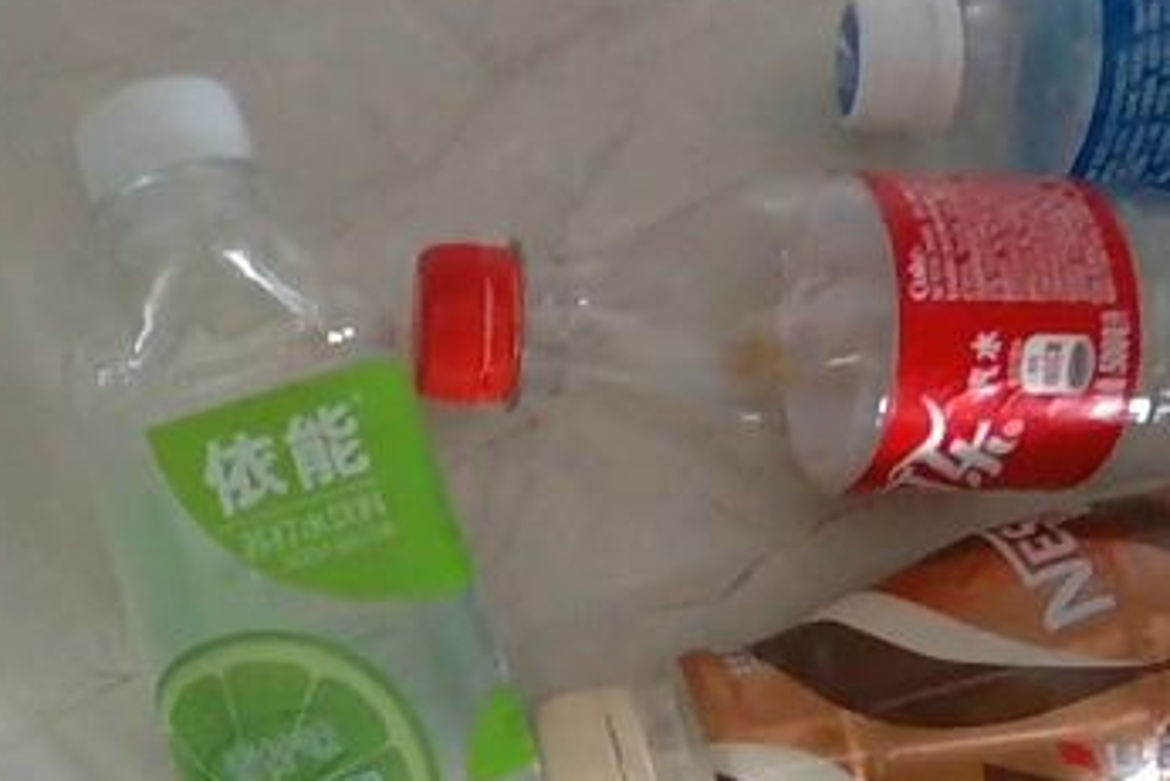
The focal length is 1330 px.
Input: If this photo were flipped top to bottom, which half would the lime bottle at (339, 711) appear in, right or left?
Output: Left
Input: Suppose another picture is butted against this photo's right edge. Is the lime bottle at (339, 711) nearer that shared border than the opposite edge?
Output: No
